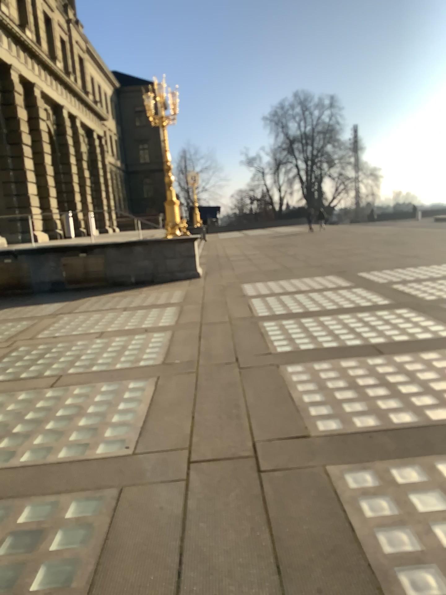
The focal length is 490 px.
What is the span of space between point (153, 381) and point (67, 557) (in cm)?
252

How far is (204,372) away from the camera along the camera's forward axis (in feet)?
16.2

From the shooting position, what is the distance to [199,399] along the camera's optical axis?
4.23 m

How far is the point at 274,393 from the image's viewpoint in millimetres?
4223

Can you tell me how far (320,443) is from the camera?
322 cm

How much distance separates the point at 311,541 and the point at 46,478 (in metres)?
1.70

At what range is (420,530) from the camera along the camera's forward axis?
7.54 ft

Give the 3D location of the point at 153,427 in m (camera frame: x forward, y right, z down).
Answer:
(3.74, -0.53, 1.05)

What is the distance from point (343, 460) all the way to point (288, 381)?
58.6 inches

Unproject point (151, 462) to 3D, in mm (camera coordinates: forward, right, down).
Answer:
(3176, -465, 1122)

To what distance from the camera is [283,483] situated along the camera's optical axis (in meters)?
2.79

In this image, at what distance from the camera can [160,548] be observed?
234cm

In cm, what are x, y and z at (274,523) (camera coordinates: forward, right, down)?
(245, 26, 117)

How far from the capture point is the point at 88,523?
2586 mm

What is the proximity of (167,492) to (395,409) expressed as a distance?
183 cm

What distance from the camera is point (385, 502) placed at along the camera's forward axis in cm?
252
